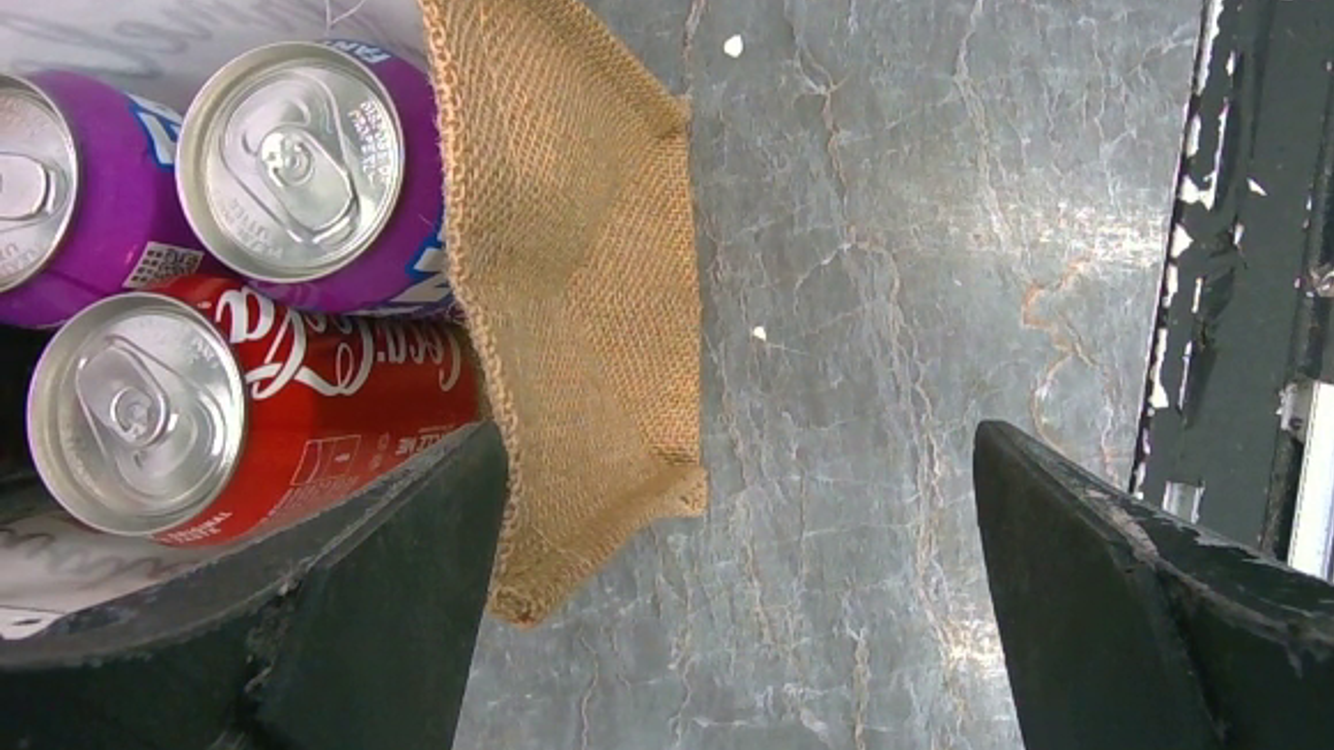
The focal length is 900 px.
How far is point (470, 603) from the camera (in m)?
0.128
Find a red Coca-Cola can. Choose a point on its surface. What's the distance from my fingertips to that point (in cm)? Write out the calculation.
Where the fingertips would meet: at (735, 438), depth ≈ 14.9 cm
Red Coca-Cola can: at (201, 415), depth ≈ 19.5 cm
Forward = object depth − fingertip depth = 19.5 − 14.9 = 4.6 cm
Right of the fingertips ≈ -11.8 cm
Down from the fingertips ≈ 0.1 cm
Straight-line distance = √(forward² + right² + down²) = √(4.6² + (-11.8)² + 0.1²) = 12.7 cm
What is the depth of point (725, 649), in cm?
29.2
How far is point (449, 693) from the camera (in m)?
0.119
